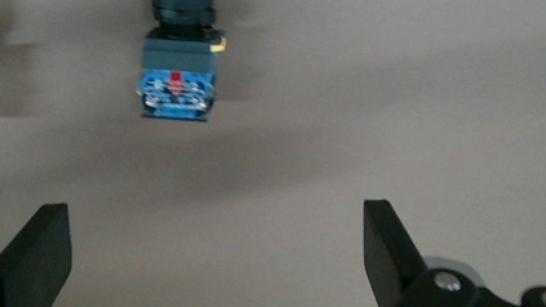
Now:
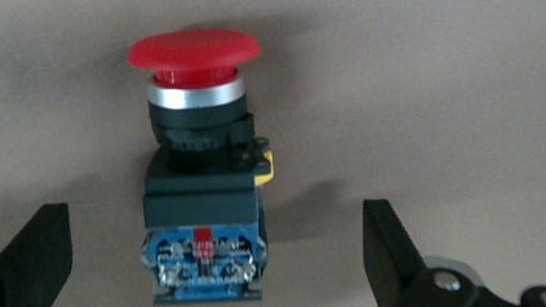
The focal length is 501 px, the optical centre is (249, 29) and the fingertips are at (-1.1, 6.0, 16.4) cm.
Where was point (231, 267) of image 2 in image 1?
[191, 99]
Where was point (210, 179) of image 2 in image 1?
[184, 43]
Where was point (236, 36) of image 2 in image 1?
out of view
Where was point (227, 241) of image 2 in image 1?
[190, 83]
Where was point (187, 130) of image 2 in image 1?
[173, 10]
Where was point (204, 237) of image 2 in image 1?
[176, 78]
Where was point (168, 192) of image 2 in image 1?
[158, 49]
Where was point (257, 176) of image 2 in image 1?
[212, 45]
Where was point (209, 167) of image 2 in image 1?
[185, 36]
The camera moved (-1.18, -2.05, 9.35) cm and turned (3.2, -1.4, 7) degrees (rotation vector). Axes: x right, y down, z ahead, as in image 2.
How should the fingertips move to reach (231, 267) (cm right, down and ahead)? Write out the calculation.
Match in image 1: (191, 99)
Lens distortion: small
With the camera's turn undone = (191, 99) rotated by (-3.2, 1.4, -7) degrees = (214, 133)
Disparity in y = 133 − 267 = -134 px
Pixels from centre = 133 − 29 = 104 px
Depth = (focal length × move down − pixels from centre × move ahead) ÷ disparity = (501 × (-2.05) − 104 × 9.35) ÷ (-134) = (-1027.05 − 972.4) ÷ (-134) = -1999.45 ÷ (-134) = 14.9 cm
Right of the camera = (x − centre x) × depth ÷ focal length = (231 − 249) × 14.9 ÷ 501 = -0.5 cm
Down from the camera = (y − centre y) × depth ÷ focal length = (267 − 29) × 14.9 ÷ 501 = 7.1 cm
Offset = (right, down, depth) − fingertips = (-0.5, 7.1, 14.9) − (-1.1, 6.0, 16.4) = (0.6, 1.1, -1.5) cm
Between the fingers? maybe
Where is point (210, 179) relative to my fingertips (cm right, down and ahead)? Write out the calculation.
Match in image 1: (184, 43)
Lens distortion: small
With the camera's turn undone = (184, 43) rotated by (-3.2, 1.4, -7) degrees = (200, 78)
Disparity in y = 78 − 179 = -101 px
Pixels from centre = 78 − 29 = 49 px
Depth = (focal length × move down − pixels from centre × move ahead) ÷ disparity = (501 × (-2.05) − 49 × 9.35) ÷ (-101) = (-1027.05 − 458.15) ÷ (-101) = -1485.2 ÷ (-101) = 14.7 cm
Right of the camera = (x − centre x) × depth ÷ focal length = (210 − 249) × 14.7 ÷ 501 = -1.1 cm
Down from the camera = (y − centre y) × depth ÷ focal length = (179 − 29) × 14.7 ÷ 501 = 4.4 cm
Offset = (right, down, depth) − fingertips = (-1.1, 4.4, 14.7) − (-1.1, 6.0, 16.4) = (0.0, -1.6, -1.7) cm
Between the fingers? maybe
